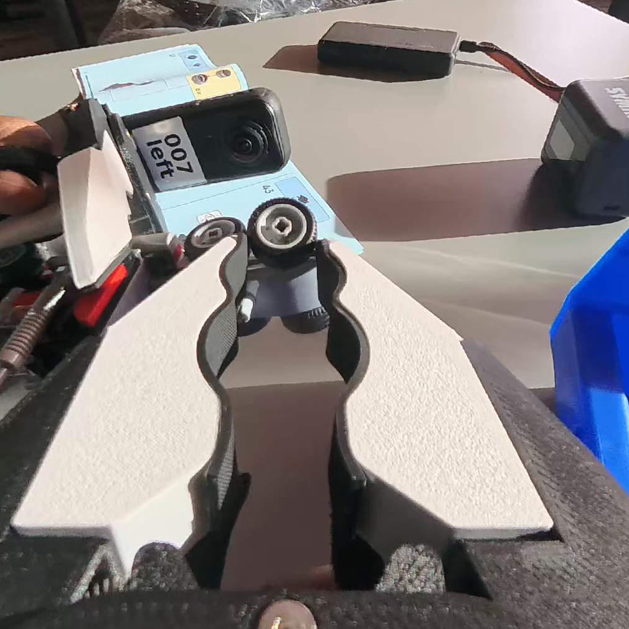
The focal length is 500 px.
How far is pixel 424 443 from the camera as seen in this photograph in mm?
78

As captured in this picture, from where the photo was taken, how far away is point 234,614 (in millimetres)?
53

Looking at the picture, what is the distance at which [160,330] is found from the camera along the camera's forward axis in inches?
3.76

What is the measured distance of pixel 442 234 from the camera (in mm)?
319

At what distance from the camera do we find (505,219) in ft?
1.08

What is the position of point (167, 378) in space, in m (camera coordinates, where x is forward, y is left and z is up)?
(0.085, 0.025, -0.011)

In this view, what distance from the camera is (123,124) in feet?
0.81

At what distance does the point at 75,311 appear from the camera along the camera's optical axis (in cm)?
13.8

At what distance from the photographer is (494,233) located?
0.32 m

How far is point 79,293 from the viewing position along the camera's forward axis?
14.4cm
